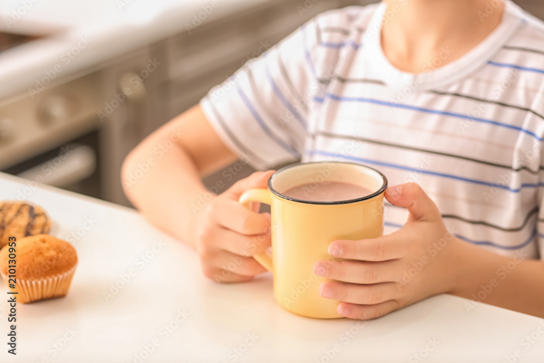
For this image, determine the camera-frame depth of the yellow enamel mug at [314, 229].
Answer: About 0.564 meters.
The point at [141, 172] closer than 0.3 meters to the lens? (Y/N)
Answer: N.
